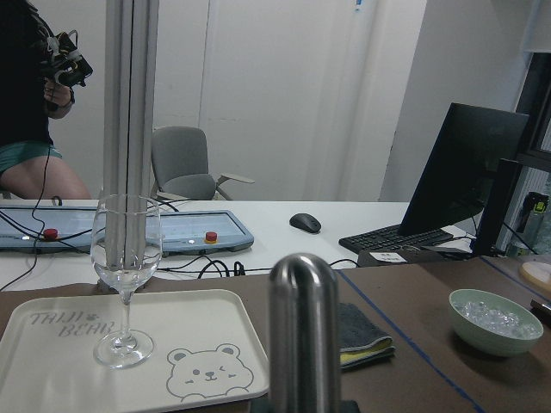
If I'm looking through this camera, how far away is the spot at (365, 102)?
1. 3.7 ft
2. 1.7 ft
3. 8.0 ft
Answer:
3
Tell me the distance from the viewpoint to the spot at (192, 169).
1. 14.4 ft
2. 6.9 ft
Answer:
2
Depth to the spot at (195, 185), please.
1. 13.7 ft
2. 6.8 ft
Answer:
2
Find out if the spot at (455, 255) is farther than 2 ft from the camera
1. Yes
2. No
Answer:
1
